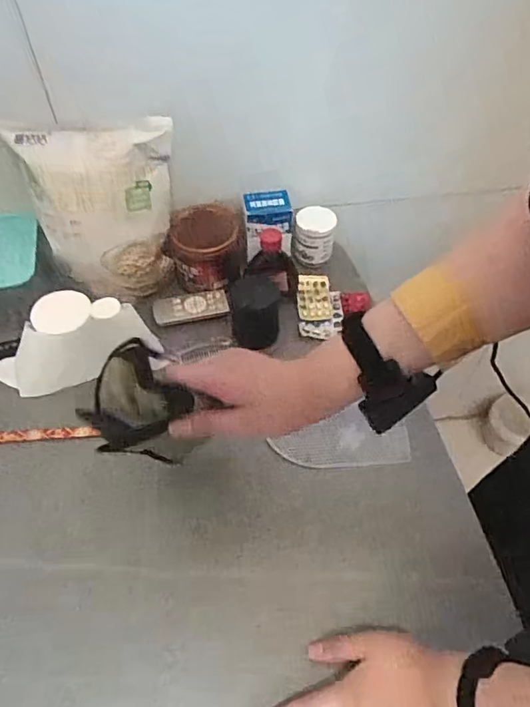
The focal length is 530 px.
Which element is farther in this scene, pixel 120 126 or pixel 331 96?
pixel 331 96

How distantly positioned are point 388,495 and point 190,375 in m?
0.318

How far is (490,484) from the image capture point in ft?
2.558

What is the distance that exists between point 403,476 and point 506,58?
60.0cm

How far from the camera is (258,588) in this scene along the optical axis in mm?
588

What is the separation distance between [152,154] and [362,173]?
0.381m

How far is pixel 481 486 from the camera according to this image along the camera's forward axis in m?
0.800

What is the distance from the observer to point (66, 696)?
53.6 centimetres

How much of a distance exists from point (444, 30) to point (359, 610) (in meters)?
0.713

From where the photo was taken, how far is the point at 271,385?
452mm

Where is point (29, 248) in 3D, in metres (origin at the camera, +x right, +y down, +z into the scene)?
(-0.325, -0.145, 0.726)

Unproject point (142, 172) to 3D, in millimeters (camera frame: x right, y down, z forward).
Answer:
(-156, -231, 671)

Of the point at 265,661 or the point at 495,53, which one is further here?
the point at 495,53

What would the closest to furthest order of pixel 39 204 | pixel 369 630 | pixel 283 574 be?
pixel 369 630 < pixel 283 574 < pixel 39 204

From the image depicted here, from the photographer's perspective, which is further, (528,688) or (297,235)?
(297,235)

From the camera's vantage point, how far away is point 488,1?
0.652 m

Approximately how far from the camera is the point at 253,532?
2.017 feet

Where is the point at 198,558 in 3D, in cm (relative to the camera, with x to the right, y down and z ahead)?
(-7.6, 23.4, 59.7)

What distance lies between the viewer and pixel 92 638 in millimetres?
561

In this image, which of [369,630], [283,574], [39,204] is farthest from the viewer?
[39,204]

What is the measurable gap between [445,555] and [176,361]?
16.33 inches

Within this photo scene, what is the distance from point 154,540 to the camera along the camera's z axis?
1.999ft

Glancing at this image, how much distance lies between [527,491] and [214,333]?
0.475 m
